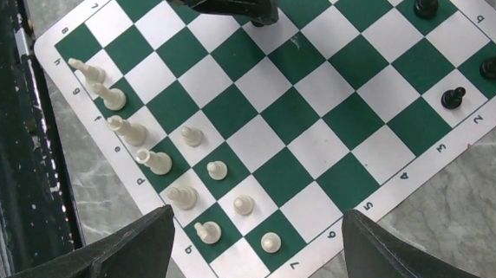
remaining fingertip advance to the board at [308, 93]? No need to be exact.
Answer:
About 17 cm, forward only.
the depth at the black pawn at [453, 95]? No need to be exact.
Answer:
Estimated at 29 cm.
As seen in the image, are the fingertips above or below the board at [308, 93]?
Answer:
The fingertips appear below the board at [308, 93] in the image.
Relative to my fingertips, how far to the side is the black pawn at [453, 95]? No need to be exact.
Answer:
Roughly 15 cm right for the black pawn at [453, 95].
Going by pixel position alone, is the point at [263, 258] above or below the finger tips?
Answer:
The point at [263, 258] appears below the finger tips in the image.
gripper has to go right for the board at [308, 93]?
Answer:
yes
